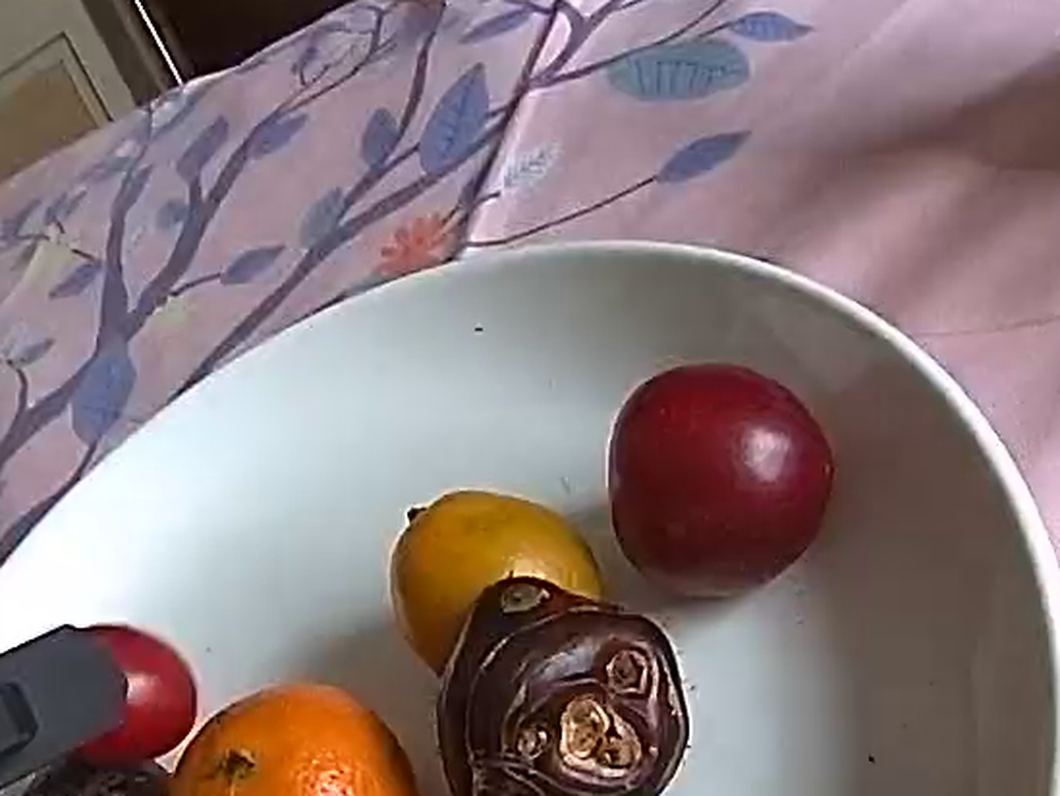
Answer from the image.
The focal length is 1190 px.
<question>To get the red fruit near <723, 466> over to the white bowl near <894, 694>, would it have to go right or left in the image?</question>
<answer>right</answer>
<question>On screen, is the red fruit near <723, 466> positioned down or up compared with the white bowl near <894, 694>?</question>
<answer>up</answer>
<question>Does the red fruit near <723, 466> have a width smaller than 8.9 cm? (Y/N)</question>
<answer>Y</answer>
